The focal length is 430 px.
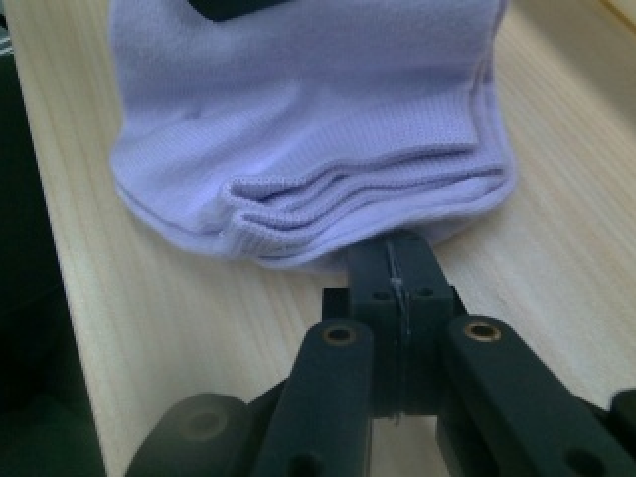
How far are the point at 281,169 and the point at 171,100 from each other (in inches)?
1.32

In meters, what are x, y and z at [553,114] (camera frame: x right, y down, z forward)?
(0.073, -0.038, 0.128)

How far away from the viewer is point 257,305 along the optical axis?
0.386 ft

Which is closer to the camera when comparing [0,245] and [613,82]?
[613,82]

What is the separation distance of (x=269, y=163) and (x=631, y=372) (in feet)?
0.321

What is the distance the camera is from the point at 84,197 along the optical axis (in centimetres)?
13.9

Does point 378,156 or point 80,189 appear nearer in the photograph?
point 378,156

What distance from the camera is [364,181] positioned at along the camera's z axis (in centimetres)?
9.2

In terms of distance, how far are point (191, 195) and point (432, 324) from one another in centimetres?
5.9

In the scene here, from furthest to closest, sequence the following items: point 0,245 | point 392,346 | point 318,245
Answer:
point 0,245 → point 318,245 → point 392,346

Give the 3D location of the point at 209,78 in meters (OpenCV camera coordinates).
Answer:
(-0.024, -0.036, 0.099)

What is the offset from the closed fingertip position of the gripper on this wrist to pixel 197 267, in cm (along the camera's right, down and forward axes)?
(-5.0, 0.2, 1.3)

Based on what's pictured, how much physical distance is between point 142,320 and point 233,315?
0.025m

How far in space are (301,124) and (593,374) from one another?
91 millimetres

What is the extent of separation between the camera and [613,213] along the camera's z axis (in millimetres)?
113

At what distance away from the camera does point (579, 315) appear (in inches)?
4.11

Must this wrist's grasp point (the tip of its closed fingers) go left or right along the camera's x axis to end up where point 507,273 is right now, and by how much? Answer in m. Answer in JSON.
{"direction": "right", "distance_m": 0.034}

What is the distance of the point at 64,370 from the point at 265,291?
0.263 meters

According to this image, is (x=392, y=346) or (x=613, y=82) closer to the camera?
(x=392, y=346)

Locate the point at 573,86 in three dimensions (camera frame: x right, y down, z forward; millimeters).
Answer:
(81, -48, 131)

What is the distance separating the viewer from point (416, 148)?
9.3 cm

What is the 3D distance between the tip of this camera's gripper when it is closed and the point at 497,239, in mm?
34

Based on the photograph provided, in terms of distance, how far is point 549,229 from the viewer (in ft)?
0.375

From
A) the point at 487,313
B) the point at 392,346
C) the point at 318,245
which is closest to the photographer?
the point at 392,346

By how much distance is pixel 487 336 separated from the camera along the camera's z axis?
0.060 meters

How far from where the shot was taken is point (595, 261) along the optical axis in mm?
109

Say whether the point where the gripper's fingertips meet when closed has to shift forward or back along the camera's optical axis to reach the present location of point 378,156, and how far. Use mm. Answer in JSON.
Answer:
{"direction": "back", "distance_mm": 19}
